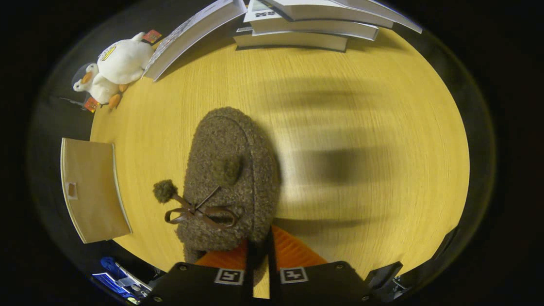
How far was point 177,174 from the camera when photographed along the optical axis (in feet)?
0.665

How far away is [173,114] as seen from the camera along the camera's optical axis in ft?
0.701

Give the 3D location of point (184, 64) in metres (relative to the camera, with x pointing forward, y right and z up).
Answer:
(0.221, -0.158, 0.197)

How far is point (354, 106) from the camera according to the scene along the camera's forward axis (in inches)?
6.44

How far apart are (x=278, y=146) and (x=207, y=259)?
0.471 feet

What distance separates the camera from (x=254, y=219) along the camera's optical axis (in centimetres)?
11.4

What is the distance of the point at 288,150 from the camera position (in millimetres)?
175

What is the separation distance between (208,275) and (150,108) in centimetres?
32.0

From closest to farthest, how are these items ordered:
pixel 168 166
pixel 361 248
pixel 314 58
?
pixel 361 248 → pixel 314 58 → pixel 168 166

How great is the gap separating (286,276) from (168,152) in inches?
9.39

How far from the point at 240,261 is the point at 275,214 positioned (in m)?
0.098

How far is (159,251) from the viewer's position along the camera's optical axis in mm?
209

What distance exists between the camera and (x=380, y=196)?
150 millimetres

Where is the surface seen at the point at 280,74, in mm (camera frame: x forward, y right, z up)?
(183, 12, 116)

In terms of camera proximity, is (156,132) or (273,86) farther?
(156,132)

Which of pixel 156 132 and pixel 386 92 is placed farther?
pixel 156 132

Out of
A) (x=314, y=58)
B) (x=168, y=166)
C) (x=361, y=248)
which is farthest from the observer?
(x=168, y=166)

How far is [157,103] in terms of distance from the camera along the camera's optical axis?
22.6cm

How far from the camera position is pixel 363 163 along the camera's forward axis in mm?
158

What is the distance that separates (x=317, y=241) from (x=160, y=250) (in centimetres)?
31.2

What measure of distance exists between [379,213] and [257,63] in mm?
274

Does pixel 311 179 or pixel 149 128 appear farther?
pixel 149 128

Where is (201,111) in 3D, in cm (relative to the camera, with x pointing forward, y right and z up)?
(20.1, -9.7, 6.8)
